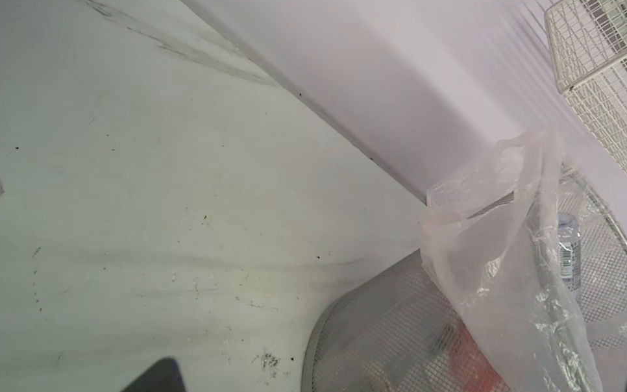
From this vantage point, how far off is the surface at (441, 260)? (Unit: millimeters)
I'd estimate 288 millimeters.
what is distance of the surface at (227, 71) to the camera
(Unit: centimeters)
Maybe 55.4 centimeters.
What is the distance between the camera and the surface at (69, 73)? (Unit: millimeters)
438 millimeters or so.
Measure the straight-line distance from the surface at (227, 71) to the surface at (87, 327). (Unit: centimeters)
Looks like 29.5 centimeters.
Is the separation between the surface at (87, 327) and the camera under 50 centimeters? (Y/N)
Y
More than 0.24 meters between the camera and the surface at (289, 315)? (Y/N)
Y
